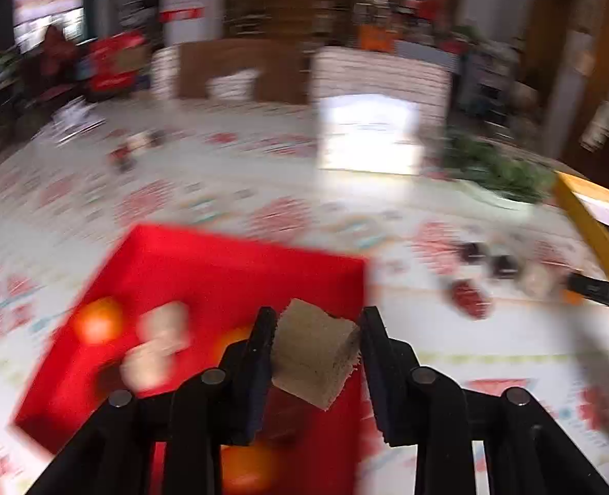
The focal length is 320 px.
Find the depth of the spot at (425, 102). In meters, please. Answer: 0.855 meters
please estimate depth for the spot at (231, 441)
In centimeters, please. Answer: 6.9 centimeters
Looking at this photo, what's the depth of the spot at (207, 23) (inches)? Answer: 79.9 inches
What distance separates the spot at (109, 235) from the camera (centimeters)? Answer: 31.8 centimeters
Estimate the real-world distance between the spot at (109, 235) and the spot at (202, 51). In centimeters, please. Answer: 74.7 centimeters
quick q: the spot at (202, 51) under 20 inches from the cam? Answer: No
